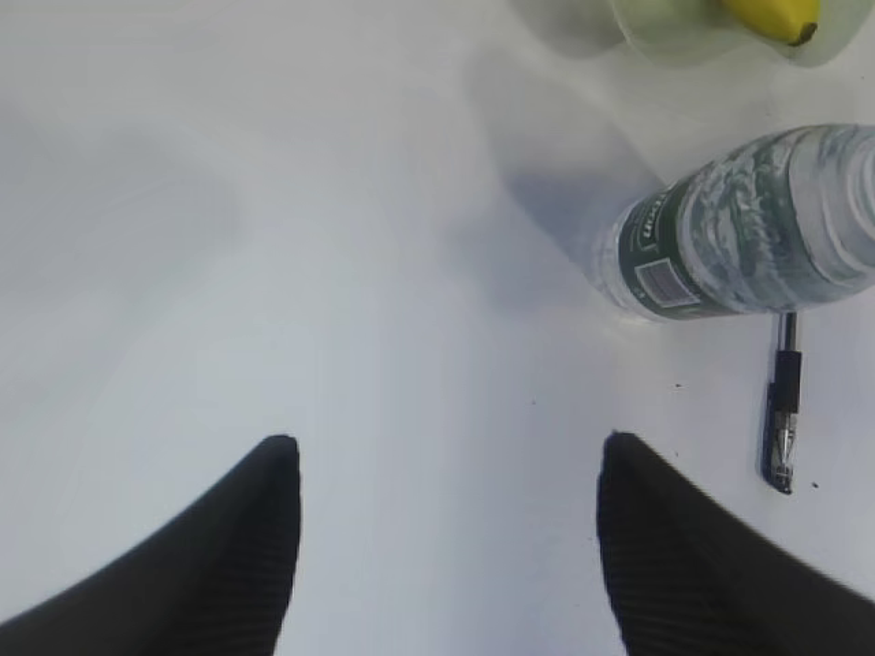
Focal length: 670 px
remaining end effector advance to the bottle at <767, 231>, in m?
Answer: That'd be 0.101 meters.
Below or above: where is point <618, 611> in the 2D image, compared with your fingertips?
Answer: In the 2D image, point <618, 611> is below the fingertips.
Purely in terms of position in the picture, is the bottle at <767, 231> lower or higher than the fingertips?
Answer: The bottle at <767, 231> is higher in the picture.
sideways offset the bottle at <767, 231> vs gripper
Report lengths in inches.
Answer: Roughly 3.9 inches to the right for the bottle at <767, 231>.
